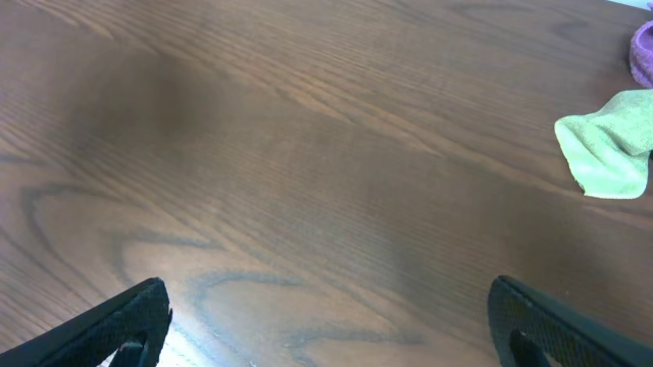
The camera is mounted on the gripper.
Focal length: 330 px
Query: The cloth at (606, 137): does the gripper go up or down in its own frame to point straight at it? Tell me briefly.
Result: The gripper should go down.
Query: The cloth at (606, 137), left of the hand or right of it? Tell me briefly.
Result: Looks like right.
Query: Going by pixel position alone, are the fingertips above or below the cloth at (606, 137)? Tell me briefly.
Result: The fingertips appear below the cloth at (606, 137) in the shot.
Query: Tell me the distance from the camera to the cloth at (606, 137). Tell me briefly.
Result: Maybe 0.324 m.
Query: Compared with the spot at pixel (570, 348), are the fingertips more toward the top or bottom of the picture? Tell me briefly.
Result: The fingertips are closer to the top edge than the spot at pixel (570, 348).
